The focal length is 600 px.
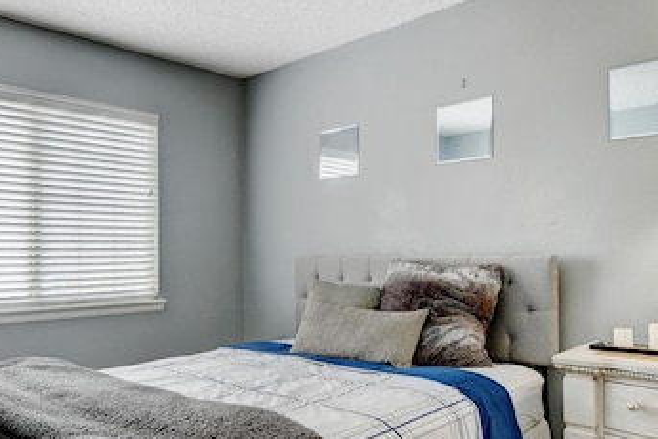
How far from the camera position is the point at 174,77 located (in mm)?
4088

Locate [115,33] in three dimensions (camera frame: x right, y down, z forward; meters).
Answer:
(-1.26, -1.08, 3.53)

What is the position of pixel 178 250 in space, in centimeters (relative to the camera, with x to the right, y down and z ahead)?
(-104, 22, 401)

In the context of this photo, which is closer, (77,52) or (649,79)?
(649,79)

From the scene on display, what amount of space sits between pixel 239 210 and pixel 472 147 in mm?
1841

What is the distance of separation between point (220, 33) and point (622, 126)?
2189mm

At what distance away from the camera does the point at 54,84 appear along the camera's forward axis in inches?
134

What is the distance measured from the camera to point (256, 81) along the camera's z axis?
14.7ft

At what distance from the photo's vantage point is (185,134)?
4.13 metres

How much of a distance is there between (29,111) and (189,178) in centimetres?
115

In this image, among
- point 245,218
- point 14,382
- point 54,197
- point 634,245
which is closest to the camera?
point 14,382

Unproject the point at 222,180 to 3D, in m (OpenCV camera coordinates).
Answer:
(-0.79, -0.27, 4.35)

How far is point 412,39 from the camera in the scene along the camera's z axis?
3.58m

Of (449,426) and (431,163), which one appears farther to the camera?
(431,163)

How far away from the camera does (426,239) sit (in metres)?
3.45

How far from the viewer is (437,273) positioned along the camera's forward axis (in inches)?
118

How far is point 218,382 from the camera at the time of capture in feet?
7.43

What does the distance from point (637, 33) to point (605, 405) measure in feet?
5.26

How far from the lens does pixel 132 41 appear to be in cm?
367

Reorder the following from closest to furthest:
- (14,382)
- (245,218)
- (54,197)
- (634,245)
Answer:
(14,382) < (634,245) < (54,197) < (245,218)

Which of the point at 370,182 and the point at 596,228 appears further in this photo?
the point at 370,182

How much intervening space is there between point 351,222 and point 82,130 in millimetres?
1734

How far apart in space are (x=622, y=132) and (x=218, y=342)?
9.10ft
